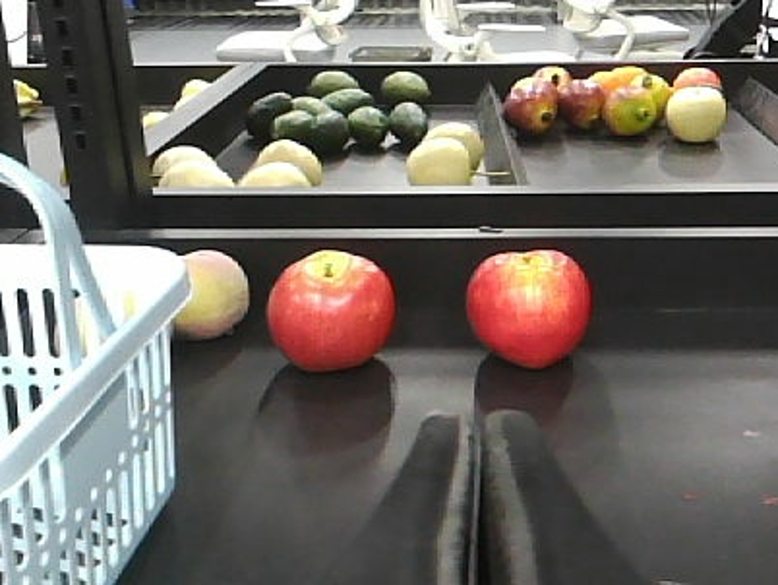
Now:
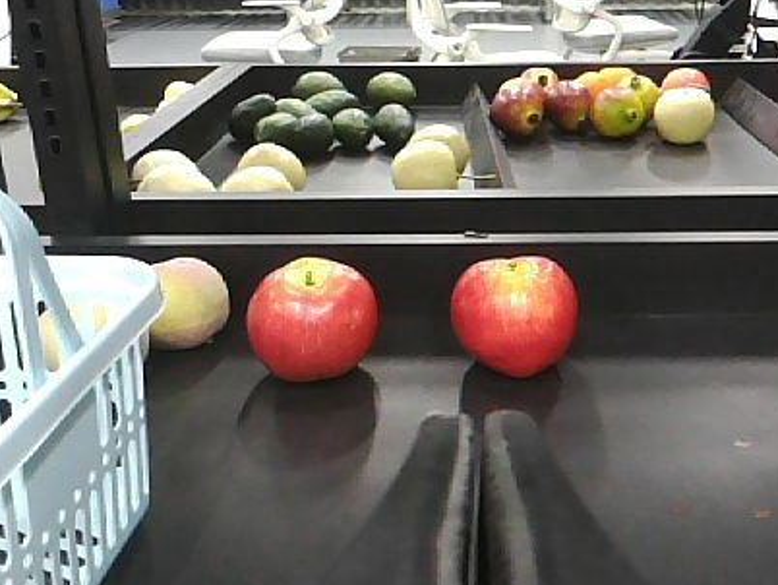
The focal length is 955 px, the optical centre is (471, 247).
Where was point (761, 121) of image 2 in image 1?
[772, 119]
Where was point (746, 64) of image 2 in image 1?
[757, 64]
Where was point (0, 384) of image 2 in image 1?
[31, 370]
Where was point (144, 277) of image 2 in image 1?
[172, 267]
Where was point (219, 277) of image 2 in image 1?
[240, 270]
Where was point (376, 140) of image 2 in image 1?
[391, 138]
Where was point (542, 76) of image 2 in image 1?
[555, 75]
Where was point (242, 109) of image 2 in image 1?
[259, 107]
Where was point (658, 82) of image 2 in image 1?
[670, 81]
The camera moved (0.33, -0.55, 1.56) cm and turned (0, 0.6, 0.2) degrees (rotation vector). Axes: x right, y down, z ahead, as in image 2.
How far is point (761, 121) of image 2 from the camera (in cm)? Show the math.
Same point in image 1: (772, 119)
Lens distortion: small
With the camera's turn undone = (772, 119) rotated by (0, -0.6, -0.2) degrees = (761, 118)
Parallax in y = 118 - 121 = -3 px, too small to triangulate
Depth ≈ 139.0 cm
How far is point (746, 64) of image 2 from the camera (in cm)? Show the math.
Same point in image 1: (757, 64)
Lens distortion: small
With the camera's turn undone = (757, 64) rotated by (0, -0.6, -0.2) degrees = (745, 64)
Parallax in x = 745 - 746 = -1 px, too small to triangulate
Depth ≈ 156.6 cm
